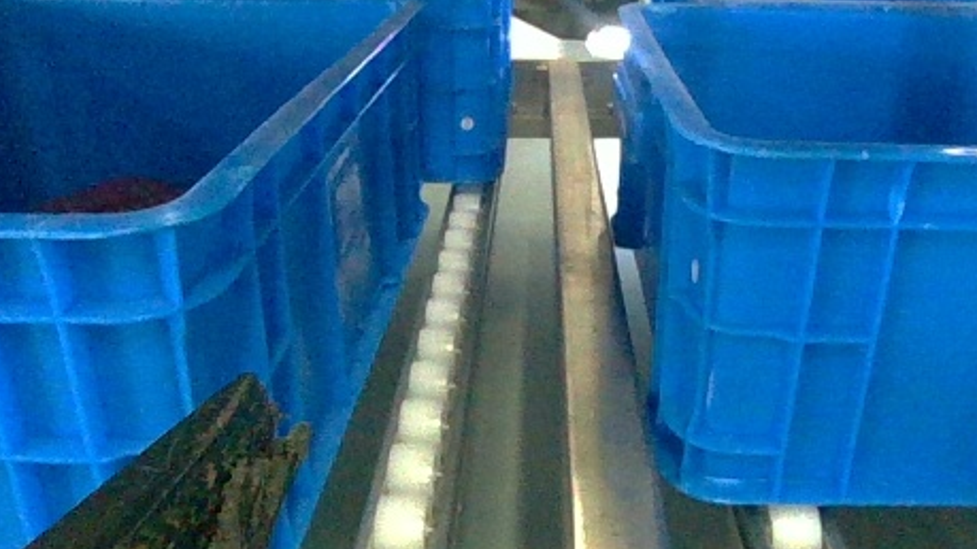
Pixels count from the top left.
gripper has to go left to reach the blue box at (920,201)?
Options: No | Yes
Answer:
No
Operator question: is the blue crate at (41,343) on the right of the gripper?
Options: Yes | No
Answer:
No
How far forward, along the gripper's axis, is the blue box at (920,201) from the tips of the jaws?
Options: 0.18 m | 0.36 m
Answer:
0.18 m
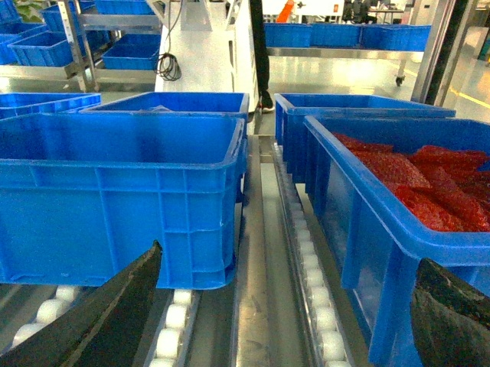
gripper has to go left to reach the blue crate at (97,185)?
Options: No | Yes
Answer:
Yes
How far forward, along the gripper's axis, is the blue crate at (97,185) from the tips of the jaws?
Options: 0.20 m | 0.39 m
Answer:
0.20 m
